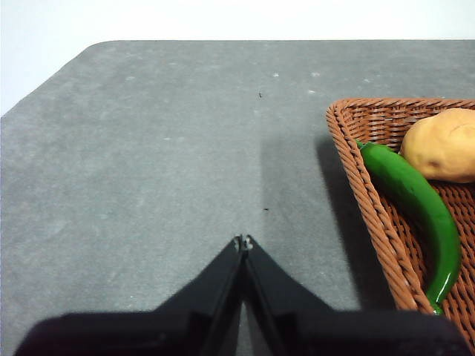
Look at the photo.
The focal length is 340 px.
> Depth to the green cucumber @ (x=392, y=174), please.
28.1 cm
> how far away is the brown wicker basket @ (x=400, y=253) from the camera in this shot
19.1 cm
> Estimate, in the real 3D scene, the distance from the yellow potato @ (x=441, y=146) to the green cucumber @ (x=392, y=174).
4.7 cm
